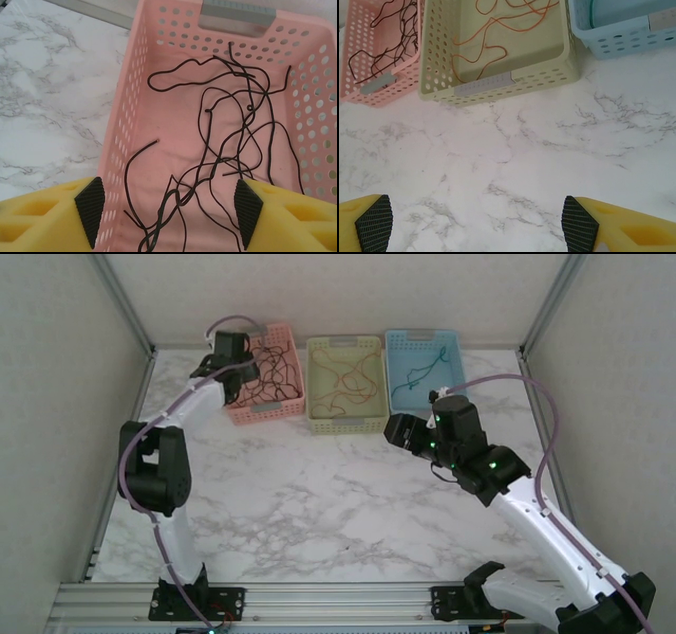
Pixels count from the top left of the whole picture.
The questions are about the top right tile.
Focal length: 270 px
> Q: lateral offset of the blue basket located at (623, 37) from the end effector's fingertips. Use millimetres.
Roughly 148 mm to the right.
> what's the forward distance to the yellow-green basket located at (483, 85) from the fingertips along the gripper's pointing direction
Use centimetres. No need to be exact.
About 22 cm, forward only.
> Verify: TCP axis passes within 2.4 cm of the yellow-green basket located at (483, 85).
no
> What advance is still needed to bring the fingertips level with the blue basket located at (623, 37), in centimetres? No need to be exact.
Looks like 20 cm.
